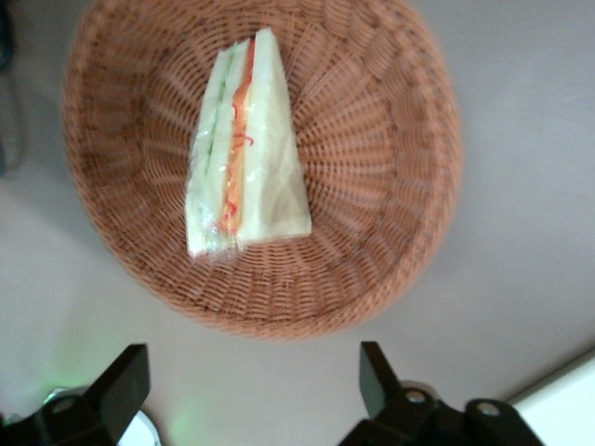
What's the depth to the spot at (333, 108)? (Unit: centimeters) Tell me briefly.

Somewhere near 26.8 centimetres.

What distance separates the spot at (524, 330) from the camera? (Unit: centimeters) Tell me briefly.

Depth: 32.6 centimetres.

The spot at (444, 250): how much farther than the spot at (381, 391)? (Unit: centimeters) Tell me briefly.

Estimated 19.8 centimetres.

